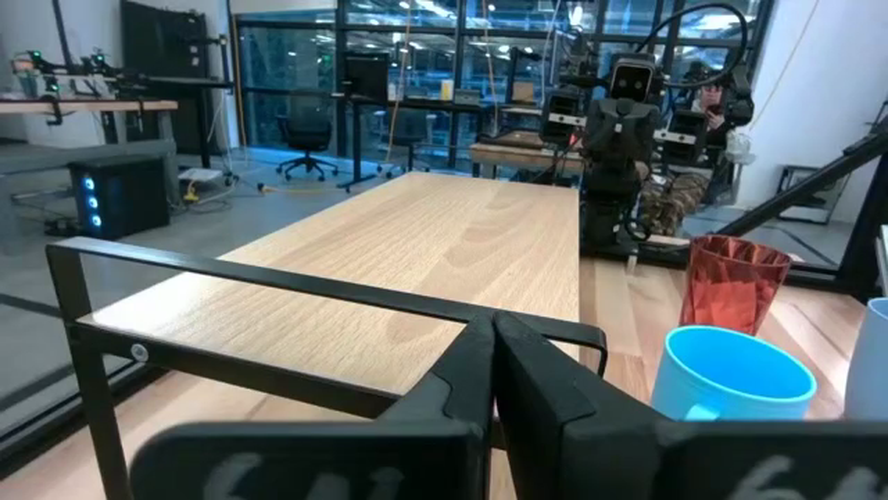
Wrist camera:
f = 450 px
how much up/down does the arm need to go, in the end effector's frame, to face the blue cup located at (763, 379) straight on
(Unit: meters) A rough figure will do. Down: 0.13 m
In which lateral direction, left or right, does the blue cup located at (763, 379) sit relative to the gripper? Right
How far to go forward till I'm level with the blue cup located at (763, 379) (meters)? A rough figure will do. 0.17 m
